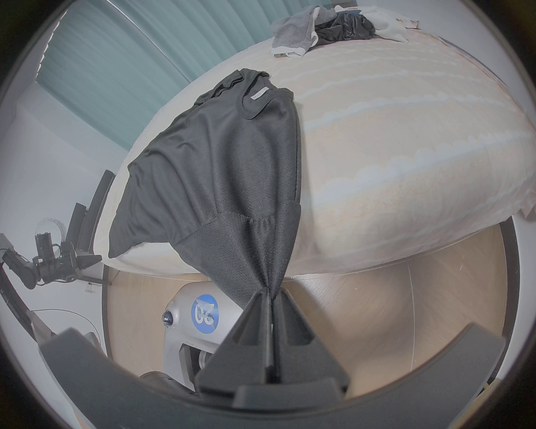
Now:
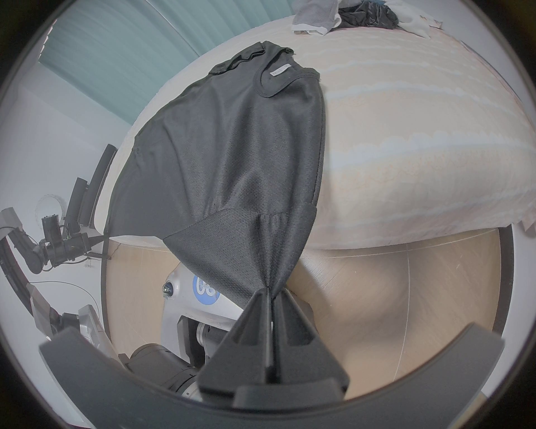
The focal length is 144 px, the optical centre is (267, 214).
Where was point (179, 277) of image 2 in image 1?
[178, 306]
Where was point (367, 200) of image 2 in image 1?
[346, 235]
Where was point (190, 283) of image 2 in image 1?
[189, 312]
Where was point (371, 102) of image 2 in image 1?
[346, 130]
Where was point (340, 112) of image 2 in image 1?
[314, 146]
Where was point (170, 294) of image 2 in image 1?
[170, 323]
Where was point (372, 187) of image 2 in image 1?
[349, 222]
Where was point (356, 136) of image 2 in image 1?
[330, 171]
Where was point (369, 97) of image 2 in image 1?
[343, 124]
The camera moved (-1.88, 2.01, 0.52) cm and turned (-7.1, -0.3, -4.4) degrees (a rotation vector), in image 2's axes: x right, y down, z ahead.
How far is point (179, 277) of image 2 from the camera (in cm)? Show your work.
Match in image 1: (178, 306)
Lens distortion: too large to triangulate
Estimated depth ~ 35.4 cm
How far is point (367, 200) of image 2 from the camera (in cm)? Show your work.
Match in image 1: (346, 235)
Lens distortion: too large to triangulate
Estimated depth ~ 10.7 cm
